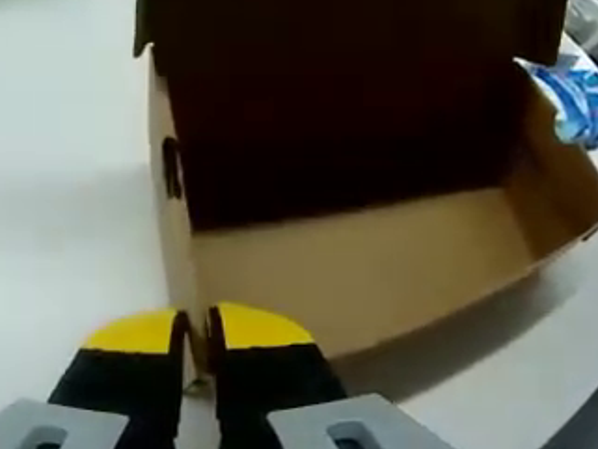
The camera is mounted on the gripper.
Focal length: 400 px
Is the brown cardboard shoe box seen at (390, 248) less than 0.42 metres away from where the picture was taken?
Answer:
yep
Distance of the brown cardboard shoe box seen at (390, 248) relative to pixel (248, 10)?
Answer:
0.16 metres
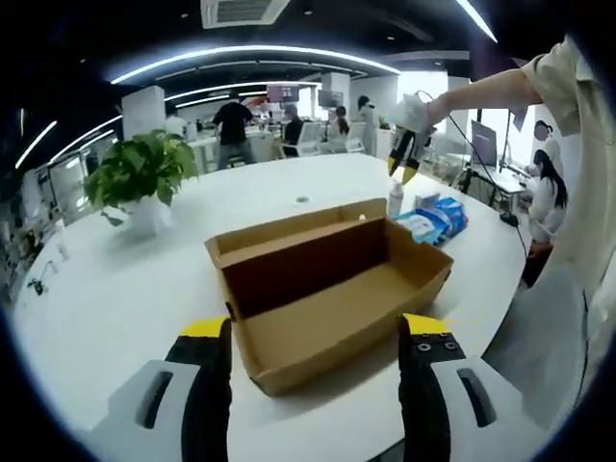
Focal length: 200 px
Is the open cardboard shoe box seen at (332, 289) less than 0.2 metres away from where the picture was taken?
Answer:
nope
Distance of the open cardboard shoe box seen at (332, 289) relative to pixel (212, 190)?
Answer:
0.66 metres
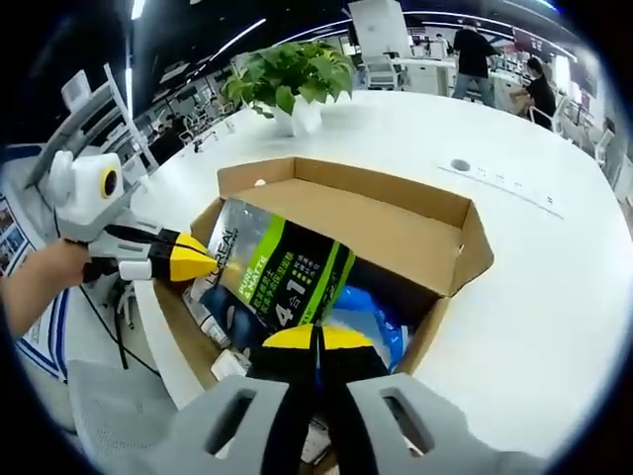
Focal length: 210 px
Is the pouch seen at (282, 272) less than 0.3 metres away from where the picture was taken?
Answer:
yep
Distance of the pouch seen at (282, 272) relative to pixel (295, 359)?
Answer:
0.08 metres
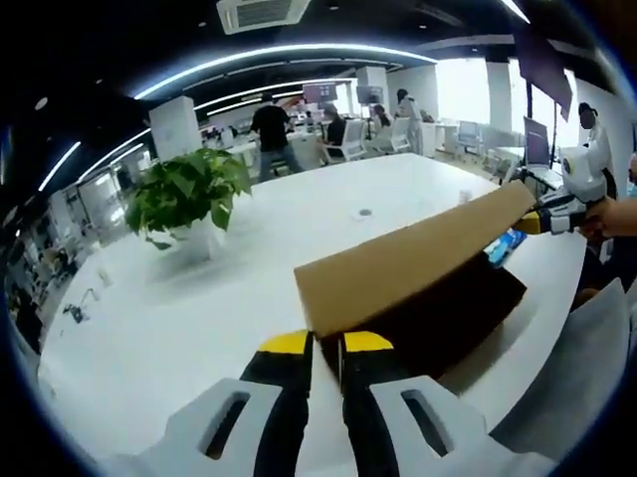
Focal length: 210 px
Is the potted plant seen at (184, 194) less than 0.23 metres away from where the picture was taken?
Answer:
nope
Distance of the cardboard shoe box lid seen at (408, 263) relative to pixel (268, 311)?
Answer:
0.31 metres
